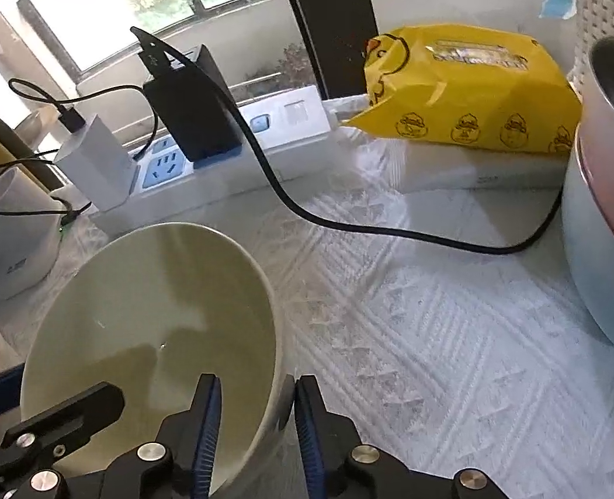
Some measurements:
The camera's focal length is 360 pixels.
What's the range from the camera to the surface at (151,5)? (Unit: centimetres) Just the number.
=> 133.8
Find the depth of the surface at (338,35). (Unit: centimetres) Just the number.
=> 29.9
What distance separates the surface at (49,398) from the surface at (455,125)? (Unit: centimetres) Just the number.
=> 23.1
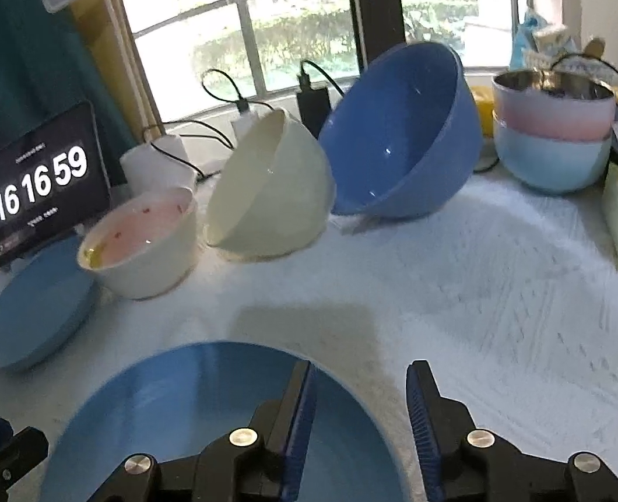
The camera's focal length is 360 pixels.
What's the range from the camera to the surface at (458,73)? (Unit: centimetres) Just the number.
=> 20.1
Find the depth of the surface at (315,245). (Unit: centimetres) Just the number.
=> 29.6
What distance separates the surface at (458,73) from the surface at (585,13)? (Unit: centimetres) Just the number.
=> 221.9
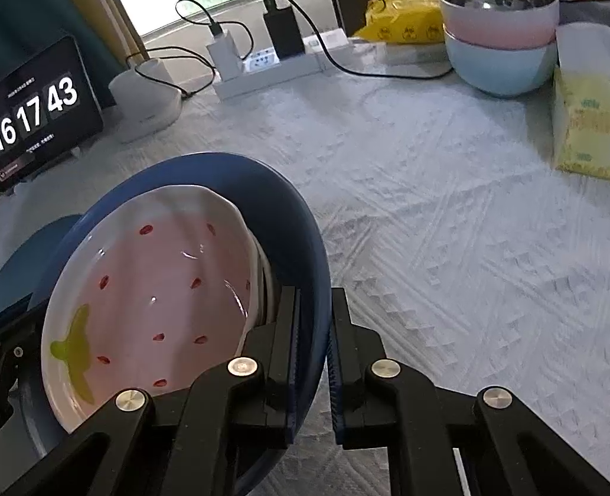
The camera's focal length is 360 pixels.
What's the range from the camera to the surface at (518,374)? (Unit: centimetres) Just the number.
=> 16.8
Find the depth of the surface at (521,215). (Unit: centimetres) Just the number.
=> 22.3
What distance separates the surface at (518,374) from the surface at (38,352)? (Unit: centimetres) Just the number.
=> 24.9
